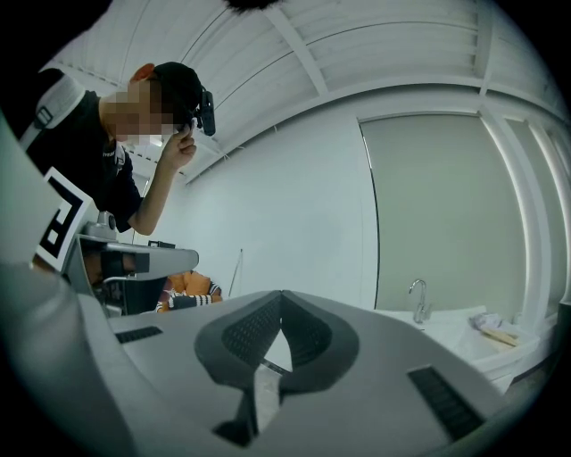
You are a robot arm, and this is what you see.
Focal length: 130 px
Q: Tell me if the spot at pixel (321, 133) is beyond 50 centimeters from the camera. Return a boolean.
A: true
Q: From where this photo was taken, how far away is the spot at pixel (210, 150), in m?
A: Approximately 1.999 meters.
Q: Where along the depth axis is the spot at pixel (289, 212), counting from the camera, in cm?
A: Somewhere near 114.6 centimeters.
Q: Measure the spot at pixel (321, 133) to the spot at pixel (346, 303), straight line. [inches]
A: ~58.2 inches
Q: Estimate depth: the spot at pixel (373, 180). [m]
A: Estimated at 0.934 meters.
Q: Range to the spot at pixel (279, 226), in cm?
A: Maybe 117.1 centimeters.
